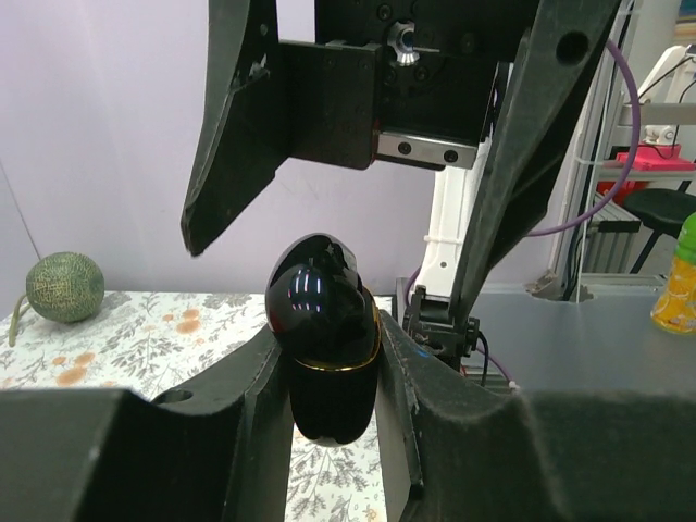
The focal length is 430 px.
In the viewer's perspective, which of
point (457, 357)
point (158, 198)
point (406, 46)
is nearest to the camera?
point (406, 46)

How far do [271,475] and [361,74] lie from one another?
0.145m

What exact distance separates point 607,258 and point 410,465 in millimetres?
1146

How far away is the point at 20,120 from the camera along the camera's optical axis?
0.757 metres

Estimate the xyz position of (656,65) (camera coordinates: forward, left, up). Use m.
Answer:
(1.134, -0.852, 0.536)

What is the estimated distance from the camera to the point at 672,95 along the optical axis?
1.120 metres

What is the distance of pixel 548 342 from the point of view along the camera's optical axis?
0.655 meters

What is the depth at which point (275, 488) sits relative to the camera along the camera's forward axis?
89 millimetres

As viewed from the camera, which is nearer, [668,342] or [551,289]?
[668,342]

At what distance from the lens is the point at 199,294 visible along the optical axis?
2.719 ft

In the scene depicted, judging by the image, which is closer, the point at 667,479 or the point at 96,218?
the point at 667,479

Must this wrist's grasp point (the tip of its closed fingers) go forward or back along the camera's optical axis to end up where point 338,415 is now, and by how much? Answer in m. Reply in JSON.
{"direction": "back", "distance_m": 0.039}

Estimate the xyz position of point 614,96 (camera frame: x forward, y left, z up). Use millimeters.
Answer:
(621, -406, 248)

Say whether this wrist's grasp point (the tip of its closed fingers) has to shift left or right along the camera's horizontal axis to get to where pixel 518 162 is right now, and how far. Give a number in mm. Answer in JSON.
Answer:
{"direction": "right", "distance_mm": 50}

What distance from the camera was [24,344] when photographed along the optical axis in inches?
27.52

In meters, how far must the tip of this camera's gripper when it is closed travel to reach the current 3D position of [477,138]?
0.098

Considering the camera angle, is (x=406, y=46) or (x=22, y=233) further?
(x=22, y=233)

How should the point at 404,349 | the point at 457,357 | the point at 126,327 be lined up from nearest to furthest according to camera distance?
the point at 404,349 → the point at 457,357 → the point at 126,327

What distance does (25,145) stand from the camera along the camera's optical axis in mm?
777

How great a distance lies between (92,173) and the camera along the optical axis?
31.11 inches

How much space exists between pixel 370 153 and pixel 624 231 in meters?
1.032

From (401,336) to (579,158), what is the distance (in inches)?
27.54

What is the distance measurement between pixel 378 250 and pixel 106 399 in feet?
2.549

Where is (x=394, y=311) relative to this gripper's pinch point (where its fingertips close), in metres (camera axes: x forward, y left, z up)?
(0.603, -0.098, -0.064)

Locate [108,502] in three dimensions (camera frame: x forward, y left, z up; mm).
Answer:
(31, 17, -18)

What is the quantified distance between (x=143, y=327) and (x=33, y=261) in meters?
0.349

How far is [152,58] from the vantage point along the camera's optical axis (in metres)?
0.688
